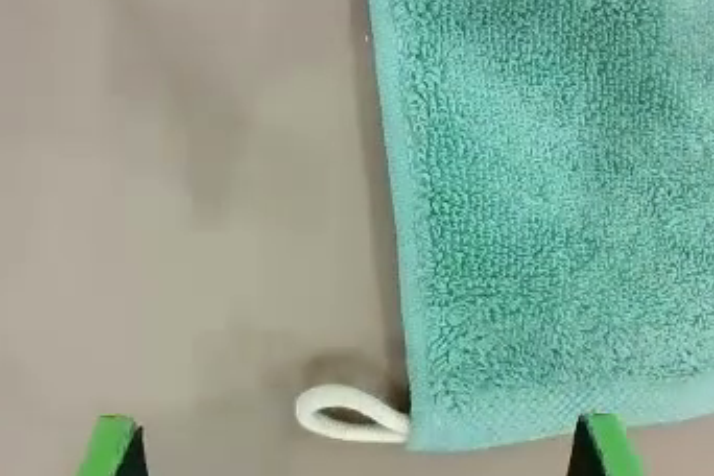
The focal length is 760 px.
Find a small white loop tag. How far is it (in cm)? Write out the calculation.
Location: (351, 414)
Edge pixels: (294, 406), (408, 421)
Apparent span = sqrt((408 - 294)^2 + (421 - 406)^2) = 115 px
Physical span: about 3.2 cm
Distance = focal length * physical span / apparent span = 760 * 3.2 / 115 = 21.1 cm
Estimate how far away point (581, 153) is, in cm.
18.0
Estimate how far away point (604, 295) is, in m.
0.19
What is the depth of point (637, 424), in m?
0.21
